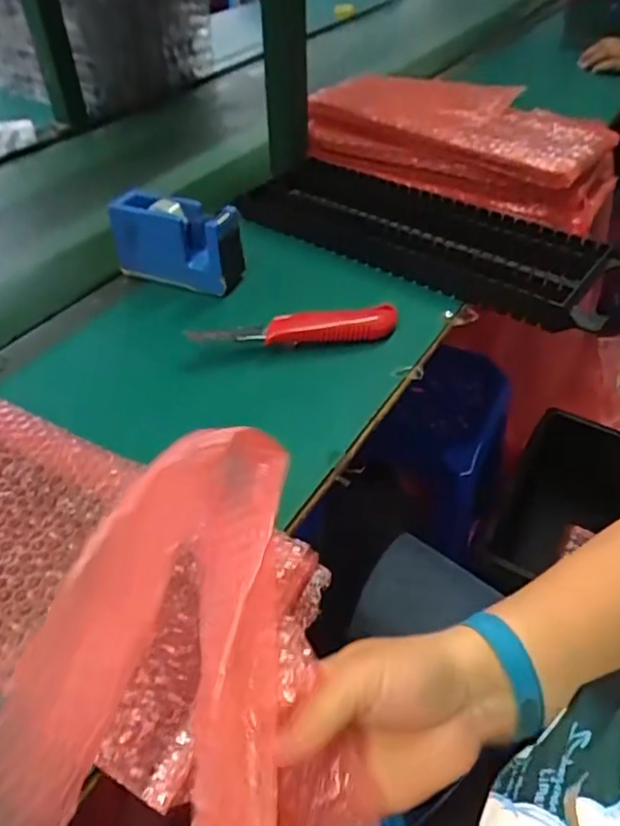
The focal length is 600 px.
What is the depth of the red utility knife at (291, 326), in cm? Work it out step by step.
Opposite edges: (190, 340), (397, 320)
True span across the view ≈ 19.1 cm
Span in pixels = √((397 − 190)² + (340 − 320)²) = 208 px
Depth = focal length × true span ÷ span in pixels = 600 × 19.1 ÷ 208 = 55.1 cm
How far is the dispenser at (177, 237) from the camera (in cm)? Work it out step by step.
Opposite edges: (110, 227), (243, 253)
True span across the view ≈ 14.1 cm
Span in pixels = √((243 − 110)² + (253 − 227)²) = 136 px
Depth = focal length × true span ÷ span in pixels = 600 × 14.1 ÷ 136 = 62.2 cm
